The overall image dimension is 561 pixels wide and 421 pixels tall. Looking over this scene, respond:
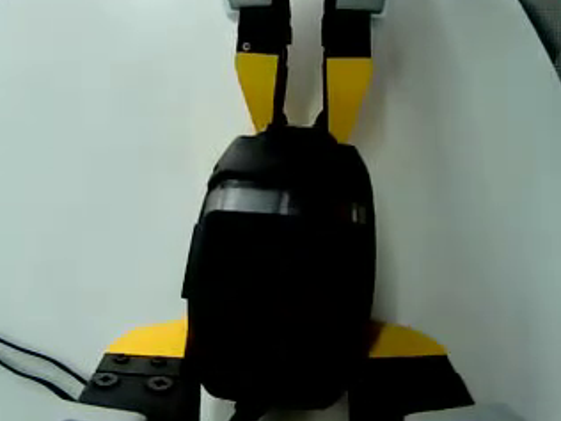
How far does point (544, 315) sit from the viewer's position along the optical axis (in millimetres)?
149

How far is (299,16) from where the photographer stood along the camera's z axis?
0.783ft

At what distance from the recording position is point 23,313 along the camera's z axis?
0.499 feet

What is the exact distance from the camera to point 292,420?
13.7 centimetres

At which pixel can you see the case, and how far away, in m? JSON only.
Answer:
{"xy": [277, 272], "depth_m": 0.082}

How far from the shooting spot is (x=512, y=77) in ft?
0.70

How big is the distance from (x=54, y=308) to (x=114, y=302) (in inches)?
1.35

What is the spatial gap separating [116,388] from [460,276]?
0.489 feet

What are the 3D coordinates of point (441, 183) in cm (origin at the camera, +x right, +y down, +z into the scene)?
(8.3, -1.2, 18.1)

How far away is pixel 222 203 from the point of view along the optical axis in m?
0.09

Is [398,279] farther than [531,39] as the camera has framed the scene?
No

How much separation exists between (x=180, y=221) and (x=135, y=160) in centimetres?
4.5

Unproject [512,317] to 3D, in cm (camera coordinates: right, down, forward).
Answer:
(10.9, 5.6, 15.0)

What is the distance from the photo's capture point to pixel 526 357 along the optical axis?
0.14m

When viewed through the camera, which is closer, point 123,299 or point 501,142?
point 123,299

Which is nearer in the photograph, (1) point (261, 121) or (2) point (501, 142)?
(1) point (261, 121)

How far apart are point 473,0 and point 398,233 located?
0.23 meters

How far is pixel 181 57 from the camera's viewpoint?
0.22 metres
